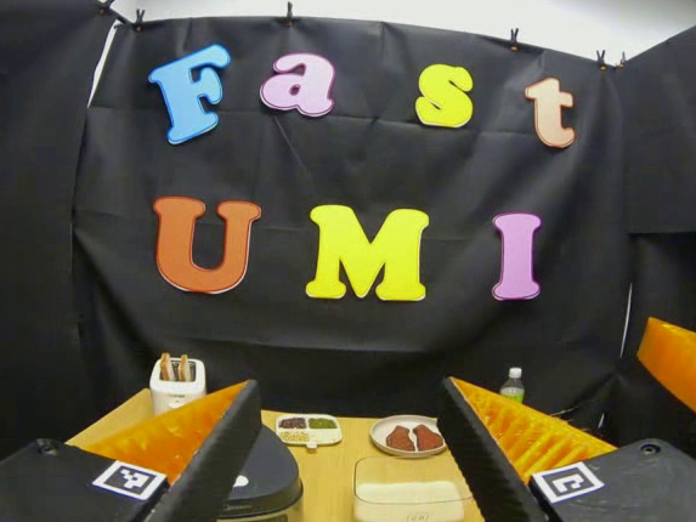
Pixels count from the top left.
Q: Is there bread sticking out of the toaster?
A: Yes, slices of bread are sticking out of the top of the toaster.
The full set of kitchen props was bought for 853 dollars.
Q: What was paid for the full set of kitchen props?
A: 853 dollars.
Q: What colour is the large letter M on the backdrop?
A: The letter M is yellow.
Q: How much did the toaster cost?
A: Can't tell from the photo.
Q: Camera-wise, pixel (x=111, y=16) or the spot at (x=255, y=501), which is closer?
A: It's the spot at (x=255, y=501).
